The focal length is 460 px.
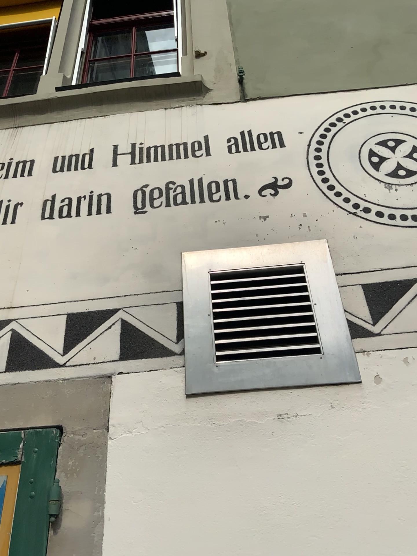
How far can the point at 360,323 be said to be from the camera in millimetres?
1577

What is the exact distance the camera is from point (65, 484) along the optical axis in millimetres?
1395

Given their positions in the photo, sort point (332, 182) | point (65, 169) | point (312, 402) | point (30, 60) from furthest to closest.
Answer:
point (30, 60), point (65, 169), point (332, 182), point (312, 402)

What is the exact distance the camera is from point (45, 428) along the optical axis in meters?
1.49

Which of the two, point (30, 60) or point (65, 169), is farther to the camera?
point (30, 60)

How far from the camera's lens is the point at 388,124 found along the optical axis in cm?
207

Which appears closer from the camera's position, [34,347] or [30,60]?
[34,347]

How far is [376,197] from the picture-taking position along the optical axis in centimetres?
185

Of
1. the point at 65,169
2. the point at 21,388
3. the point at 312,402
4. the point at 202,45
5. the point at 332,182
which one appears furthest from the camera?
the point at 202,45

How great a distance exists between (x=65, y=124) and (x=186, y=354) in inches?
54.5

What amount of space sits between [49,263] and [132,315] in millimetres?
424

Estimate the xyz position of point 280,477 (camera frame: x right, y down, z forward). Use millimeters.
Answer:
(210, 594, 1342)

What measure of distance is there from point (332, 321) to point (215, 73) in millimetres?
1481

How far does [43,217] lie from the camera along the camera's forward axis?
1.94 meters

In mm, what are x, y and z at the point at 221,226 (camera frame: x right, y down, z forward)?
(56, -185, 1845)

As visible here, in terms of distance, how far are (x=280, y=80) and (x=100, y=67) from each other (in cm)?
133

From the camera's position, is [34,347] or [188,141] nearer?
[34,347]

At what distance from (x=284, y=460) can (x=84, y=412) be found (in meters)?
0.65

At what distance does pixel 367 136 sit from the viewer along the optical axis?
2.04 metres

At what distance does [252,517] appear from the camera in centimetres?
130

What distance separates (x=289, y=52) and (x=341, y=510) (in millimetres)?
2126

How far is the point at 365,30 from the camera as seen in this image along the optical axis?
2.45 m

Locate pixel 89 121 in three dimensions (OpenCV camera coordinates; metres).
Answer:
(-0.58, -0.74, 2.26)
